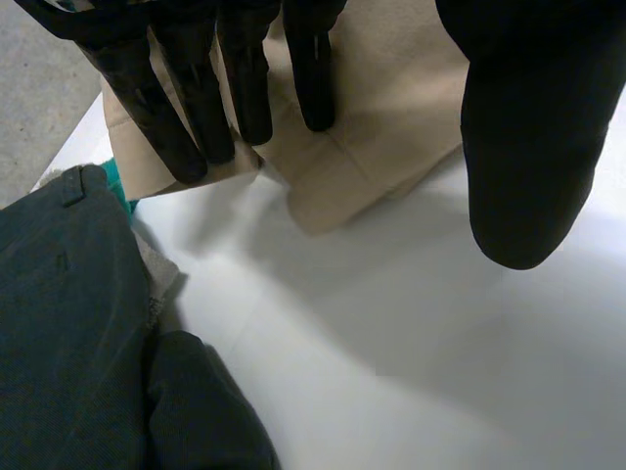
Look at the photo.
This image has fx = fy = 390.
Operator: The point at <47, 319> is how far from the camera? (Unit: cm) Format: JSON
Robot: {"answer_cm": 17.6}
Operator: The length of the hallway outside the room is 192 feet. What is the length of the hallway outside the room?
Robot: 192 feet
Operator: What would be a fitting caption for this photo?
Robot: Black robotic hand above clothing on a white table
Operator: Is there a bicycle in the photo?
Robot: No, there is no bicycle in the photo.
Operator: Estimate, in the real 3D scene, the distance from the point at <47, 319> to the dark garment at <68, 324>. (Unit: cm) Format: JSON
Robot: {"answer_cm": 1.4}
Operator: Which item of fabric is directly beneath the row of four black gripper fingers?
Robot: The tan fabric
